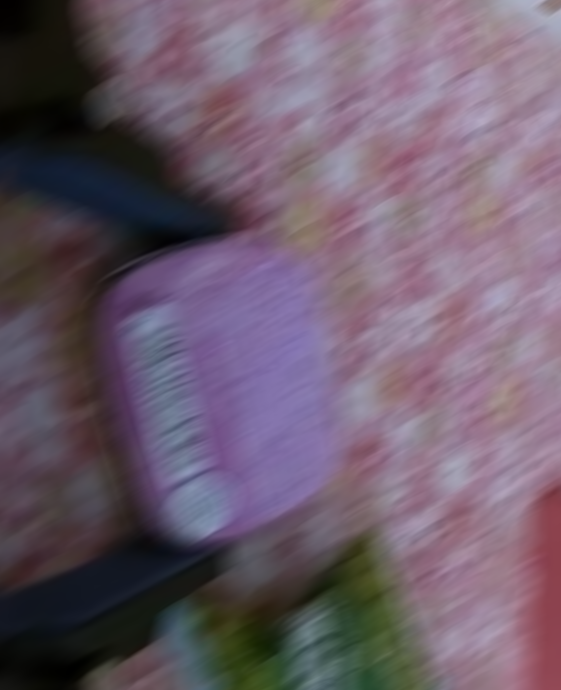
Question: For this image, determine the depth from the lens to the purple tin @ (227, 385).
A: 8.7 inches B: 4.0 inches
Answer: B: 4.0 inches

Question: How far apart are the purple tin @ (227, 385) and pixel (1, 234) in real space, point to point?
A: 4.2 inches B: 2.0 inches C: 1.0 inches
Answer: B: 2.0 inches

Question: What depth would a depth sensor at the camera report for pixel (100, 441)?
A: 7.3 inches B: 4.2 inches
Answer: B: 4.2 inches

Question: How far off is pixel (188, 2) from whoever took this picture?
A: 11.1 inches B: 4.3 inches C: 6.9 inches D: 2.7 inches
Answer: B: 4.3 inches

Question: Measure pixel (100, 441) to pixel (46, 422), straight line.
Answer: 0.5 inches.

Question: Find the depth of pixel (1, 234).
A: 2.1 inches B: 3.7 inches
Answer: B: 3.7 inches

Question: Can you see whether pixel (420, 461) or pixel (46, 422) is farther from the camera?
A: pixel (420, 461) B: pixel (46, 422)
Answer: A: pixel (420, 461)

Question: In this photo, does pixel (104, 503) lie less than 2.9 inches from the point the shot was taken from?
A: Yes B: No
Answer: B: No

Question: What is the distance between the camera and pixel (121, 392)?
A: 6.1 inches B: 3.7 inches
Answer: B: 3.7 inches

